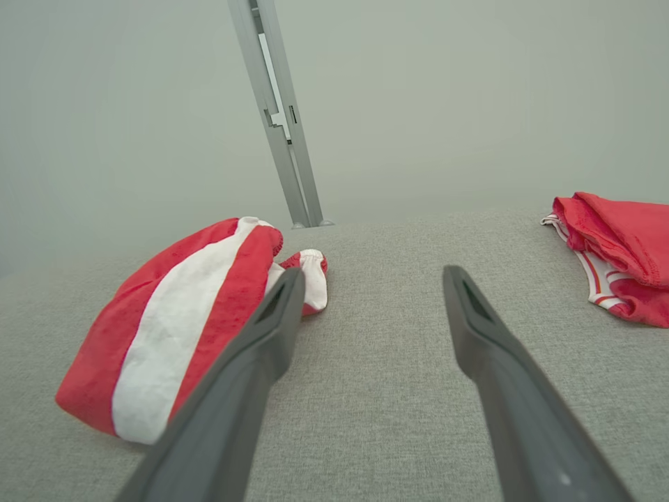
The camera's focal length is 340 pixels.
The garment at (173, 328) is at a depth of 219 millimeters.
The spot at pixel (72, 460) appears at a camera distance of 238 millimeters.
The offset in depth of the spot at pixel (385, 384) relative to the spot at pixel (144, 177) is -602 millimeters.
